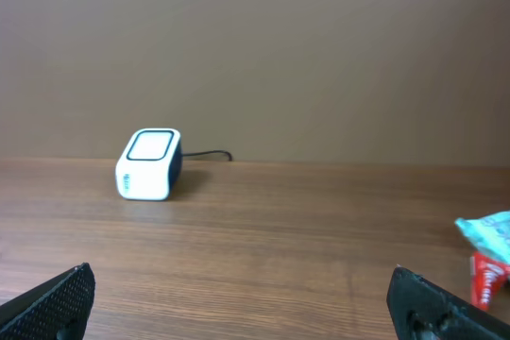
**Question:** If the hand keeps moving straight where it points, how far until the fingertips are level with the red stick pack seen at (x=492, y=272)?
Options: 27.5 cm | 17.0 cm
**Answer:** 17.0 cm

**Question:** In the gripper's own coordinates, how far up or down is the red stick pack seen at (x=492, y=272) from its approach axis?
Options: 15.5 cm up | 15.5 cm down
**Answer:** 15.5 cm down

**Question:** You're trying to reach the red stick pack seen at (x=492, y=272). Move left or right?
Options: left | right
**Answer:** right

